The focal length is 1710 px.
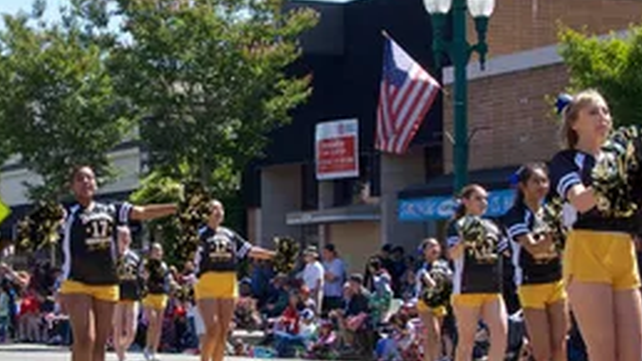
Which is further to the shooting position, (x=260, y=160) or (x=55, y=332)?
(x=260, y=160)

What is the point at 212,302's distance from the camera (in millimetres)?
17245

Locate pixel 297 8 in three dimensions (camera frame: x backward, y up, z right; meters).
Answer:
(-42.76, 4.31, -0.59)

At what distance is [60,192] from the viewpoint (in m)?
44.7

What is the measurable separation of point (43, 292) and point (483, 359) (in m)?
16.8

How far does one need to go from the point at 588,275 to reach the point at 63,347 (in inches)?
1064

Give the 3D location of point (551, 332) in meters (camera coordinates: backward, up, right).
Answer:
(-12.99, -1.15, 1.74)

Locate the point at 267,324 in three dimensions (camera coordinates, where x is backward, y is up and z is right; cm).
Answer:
(-3176, -269, -100)

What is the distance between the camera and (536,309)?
12955 millimetres

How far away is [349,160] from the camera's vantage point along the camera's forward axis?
41978mm

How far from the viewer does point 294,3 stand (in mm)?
43352

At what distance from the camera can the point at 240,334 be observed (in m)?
30.9

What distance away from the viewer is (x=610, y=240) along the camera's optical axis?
8.97 meters

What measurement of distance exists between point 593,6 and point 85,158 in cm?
1368

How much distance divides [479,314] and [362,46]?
27.8m

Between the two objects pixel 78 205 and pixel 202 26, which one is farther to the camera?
pixel 202 26

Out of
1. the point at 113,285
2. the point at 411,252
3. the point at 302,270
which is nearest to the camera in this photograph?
the point at 113,285

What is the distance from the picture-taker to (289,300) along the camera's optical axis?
31151mm

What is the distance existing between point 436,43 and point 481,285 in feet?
38.5

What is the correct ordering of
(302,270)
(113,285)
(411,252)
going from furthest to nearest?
(411,252)
(302,270)
(113,285)

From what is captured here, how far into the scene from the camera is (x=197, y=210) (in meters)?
15.4

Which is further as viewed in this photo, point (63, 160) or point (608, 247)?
point (63, 160)

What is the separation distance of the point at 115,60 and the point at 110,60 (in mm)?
177
